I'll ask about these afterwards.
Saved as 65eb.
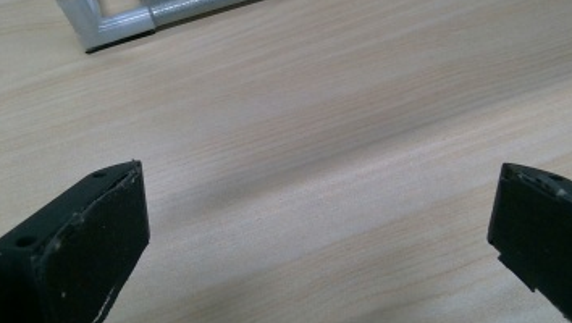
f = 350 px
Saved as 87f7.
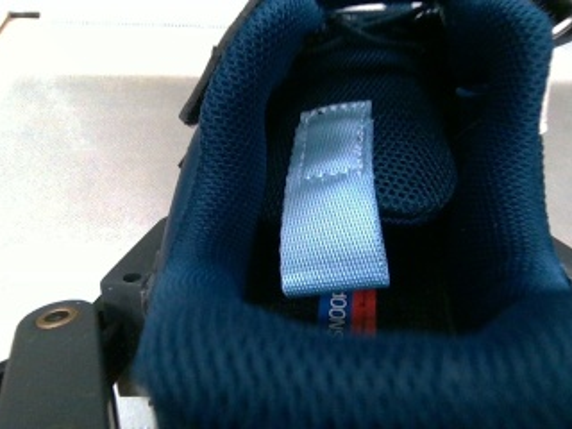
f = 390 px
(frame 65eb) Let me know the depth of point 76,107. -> 158mm
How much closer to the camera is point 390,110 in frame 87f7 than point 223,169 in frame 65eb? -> 60mm
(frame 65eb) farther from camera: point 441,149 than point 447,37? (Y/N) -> N
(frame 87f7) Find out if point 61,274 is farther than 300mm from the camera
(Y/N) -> N
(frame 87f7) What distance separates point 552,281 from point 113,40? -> 247mm
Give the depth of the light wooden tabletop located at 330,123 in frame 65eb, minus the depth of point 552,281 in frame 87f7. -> 86mm
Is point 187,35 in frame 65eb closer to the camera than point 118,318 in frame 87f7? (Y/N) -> N
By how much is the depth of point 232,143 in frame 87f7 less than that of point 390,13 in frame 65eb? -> 109mm
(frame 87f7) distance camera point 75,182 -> 170mm
